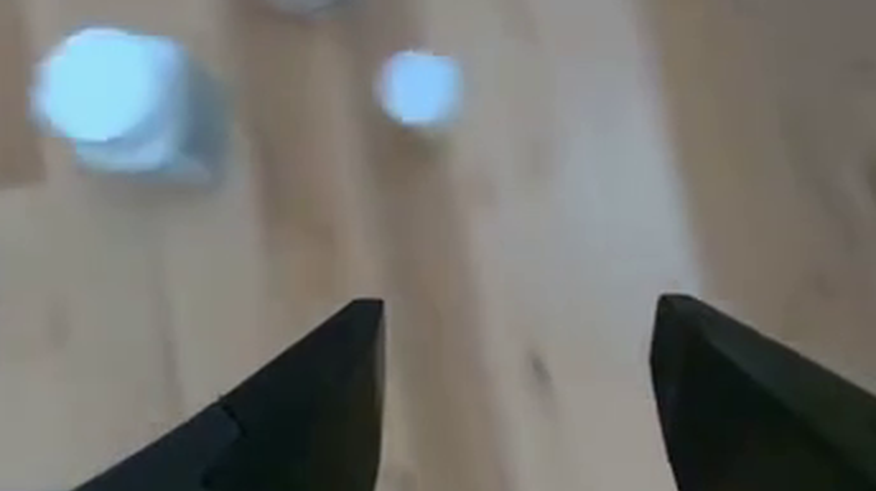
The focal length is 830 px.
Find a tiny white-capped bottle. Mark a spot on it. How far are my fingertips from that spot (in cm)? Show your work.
Where the fingertips would meet: at (519, 337), depth: about 10.9 cm
Tiny white-capped bottle: at (123, 97), depth: about 27.3 cm
Forward = object depth - fingertip depth = 27.3 - 10.9 = 16.4 cm
Right of the fingertips: about -11.5 cm
Down from the fingertips: about -5.1 cm
Total distance = sqrt(forward^2 + right^2 + down^2) = sqrt(16.4^2 + (-11.5)^2 + (-5.1)^2) = 20.7 cm
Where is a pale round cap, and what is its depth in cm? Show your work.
Position in the image: (418, 82)
Edges: (420, 52), (420, 128)
Size in pixels = 128 - 52 = 76 px
Physical size: about 2.7 cm
Depth = focal length * physical size / size in pixels = 830 * 2.7 / 76 = 29.5 cm
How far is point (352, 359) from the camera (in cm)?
8.5
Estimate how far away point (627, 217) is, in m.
0.345
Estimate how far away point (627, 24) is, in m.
0.357
